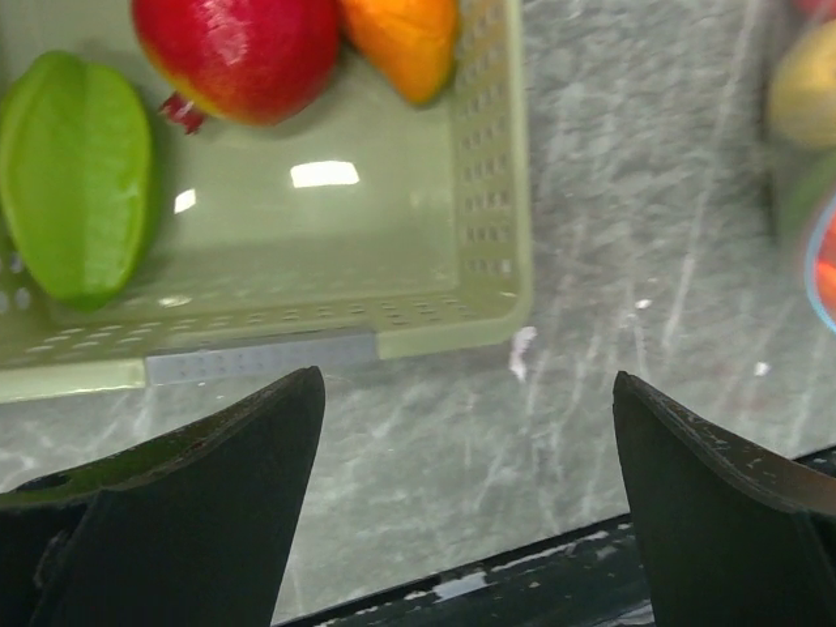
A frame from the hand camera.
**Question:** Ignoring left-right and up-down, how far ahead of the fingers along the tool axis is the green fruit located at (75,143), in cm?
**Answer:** The green fruit located at (75,143) lies ahead of the gripper tips, along the gripper axis, by 9.9 centimetres.

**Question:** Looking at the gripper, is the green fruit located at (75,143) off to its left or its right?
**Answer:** Relative to my fingers, the green fruit located at (75,143) is on my left.

